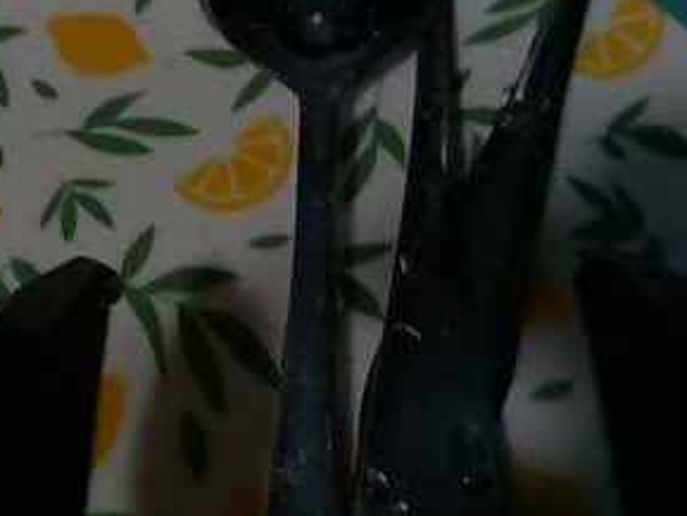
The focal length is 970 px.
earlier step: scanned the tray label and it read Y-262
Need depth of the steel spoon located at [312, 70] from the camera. 15.2 centimeters
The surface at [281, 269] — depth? 14.1 centimeters
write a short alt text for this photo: a dim close-up of wet cutlery on a white surface with a citrus and leaf print.
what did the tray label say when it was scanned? it read Y-262
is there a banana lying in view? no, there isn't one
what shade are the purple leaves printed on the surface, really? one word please green
